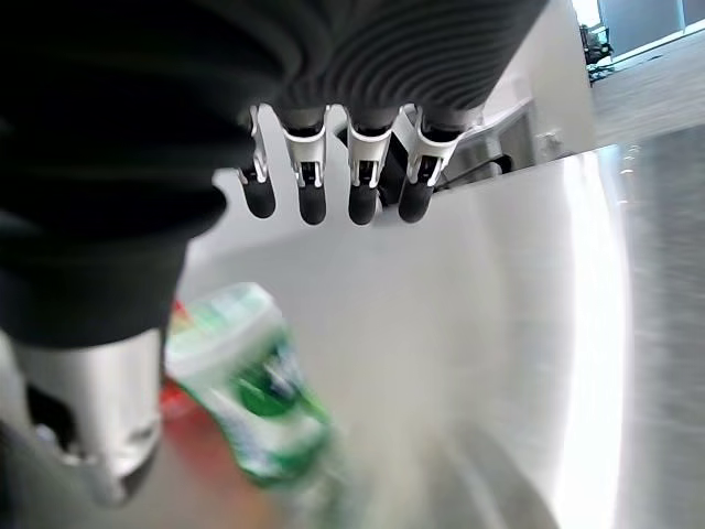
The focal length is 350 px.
If I'm looking through this camera, how far away is the surface at x=260, y=397 (mm)? Format: JSON
Answer:
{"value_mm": 161}
Estimate the real-world distance between the surface at x=689, y=376 and the surface at x=457, y=36. In mm, please. Format: JSON
Answer:
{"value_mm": 201}
Along the viewing direction, how far away is the surface at x=500, y=455 (mm)? Format: JSON
Answer:
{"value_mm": 163}
Please determine how far apart the surface at x=607, y=436 and the surface at x=260, y=397 are. In mm, please. Format: JSON
Answer:
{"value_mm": 156}
Out of the surface at x=457, y=36 and the surface at x=607, y=436, which is closer in? Format: JSON
Answer:
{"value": "surface at x=457, y=36"}
How far back from the surface at x=689, y=376 is the surface at x=609, y=343 along the optical axis (mm)? Format: JSON
Answer:
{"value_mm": 34}
